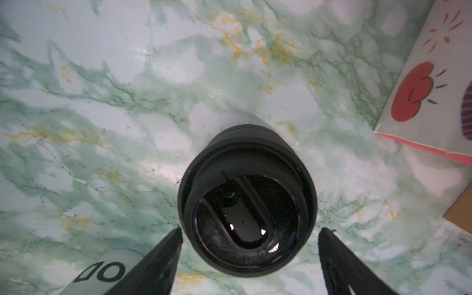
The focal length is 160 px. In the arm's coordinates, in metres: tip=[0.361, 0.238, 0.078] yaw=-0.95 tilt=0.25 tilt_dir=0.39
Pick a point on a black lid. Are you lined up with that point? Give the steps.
Black lid: pixel (248, 195)
Going straight down, the gripper lands at: (247, 237)
Offset right in the image: about 0.001 m
Offset up in the image: about 0.027 m
Image right, in the arm's axes = (cos(yaw), sin(yaw)) = (cos(-0.95), sin(-0.95)) = (0.582, -0.813)
Image up, in the arm's axes = (-sin(yaw), cos(yaw)) = (0.813, 0.582)
Move = offset right * image right + offset up * image up = 0.001 * (0.582, -0.813) + 0.027 * (0.813, 0.582) = (0.023, 0.015) m
Target = tip + move = (0.361, 0.238) + (0.023, 0.015) = (0.384, 0.253) m
Distance to move = sqrt(0.023^2 + 0.015^2) = 0.027 m
Lined up (within 0.02 m)? 0.027 >= 0.02, so no
